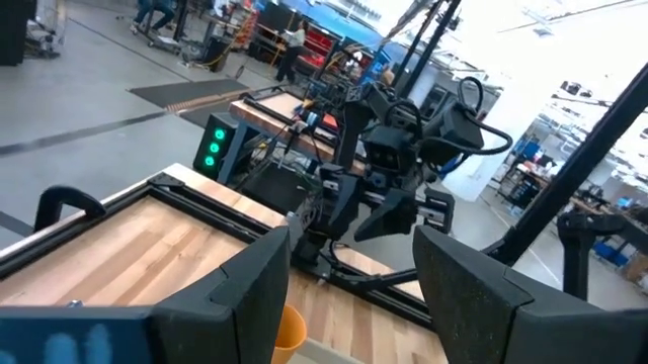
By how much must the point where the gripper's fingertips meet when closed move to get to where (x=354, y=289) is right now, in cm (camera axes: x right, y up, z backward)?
(5.3, -21.1, -60.7)

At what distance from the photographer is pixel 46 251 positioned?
470 millimetres

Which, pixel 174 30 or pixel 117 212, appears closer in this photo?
pixel 117 212

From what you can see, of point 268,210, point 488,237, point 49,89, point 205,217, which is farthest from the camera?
point 488,237

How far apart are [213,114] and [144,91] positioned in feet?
5.203

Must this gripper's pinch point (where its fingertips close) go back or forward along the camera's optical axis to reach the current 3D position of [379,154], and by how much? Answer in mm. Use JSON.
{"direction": "forward", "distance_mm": 315}

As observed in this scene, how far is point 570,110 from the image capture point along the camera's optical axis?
4.857 meters

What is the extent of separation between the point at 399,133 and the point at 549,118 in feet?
18.926

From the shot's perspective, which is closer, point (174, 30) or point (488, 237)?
point (488, 237)

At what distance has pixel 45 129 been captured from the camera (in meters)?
2.149

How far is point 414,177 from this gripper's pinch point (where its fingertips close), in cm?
34.2

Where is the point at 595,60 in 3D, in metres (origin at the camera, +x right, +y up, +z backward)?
(3.539, 1.634, -4.250)

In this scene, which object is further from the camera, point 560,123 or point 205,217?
point 560,123

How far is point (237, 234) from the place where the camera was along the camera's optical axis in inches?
27.68

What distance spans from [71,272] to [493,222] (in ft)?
17.426

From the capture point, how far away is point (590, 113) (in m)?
4.721

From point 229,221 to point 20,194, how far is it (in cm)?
158.3

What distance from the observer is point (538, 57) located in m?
4.541

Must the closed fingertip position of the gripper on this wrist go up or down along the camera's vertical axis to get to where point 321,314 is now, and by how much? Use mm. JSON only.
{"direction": "down", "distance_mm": 229}

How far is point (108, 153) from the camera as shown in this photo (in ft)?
7.316

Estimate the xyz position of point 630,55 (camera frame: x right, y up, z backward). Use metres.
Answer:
(3.718, 1.584, -3.968)

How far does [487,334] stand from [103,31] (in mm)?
5850

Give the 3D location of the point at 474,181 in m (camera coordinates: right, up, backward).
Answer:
(2.280, 0.048, -5.022)

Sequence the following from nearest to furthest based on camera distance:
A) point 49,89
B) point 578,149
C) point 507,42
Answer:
point 578,149, point 49,89, point 507,42

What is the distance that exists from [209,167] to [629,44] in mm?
4984

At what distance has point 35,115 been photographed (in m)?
2.234

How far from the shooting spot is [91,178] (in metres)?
1.944
